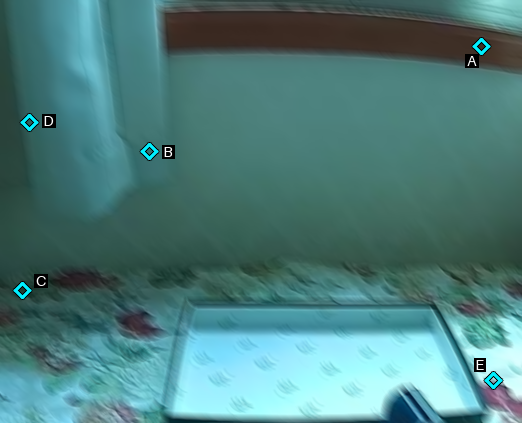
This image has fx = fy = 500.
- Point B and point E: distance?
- 56.1 centimetres
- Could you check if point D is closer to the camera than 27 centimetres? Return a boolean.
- False
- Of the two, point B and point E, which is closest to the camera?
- Point E
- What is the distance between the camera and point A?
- 78.0 centimetres
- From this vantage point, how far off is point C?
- 73.8 centimetres
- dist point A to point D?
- 72.6 centimetres
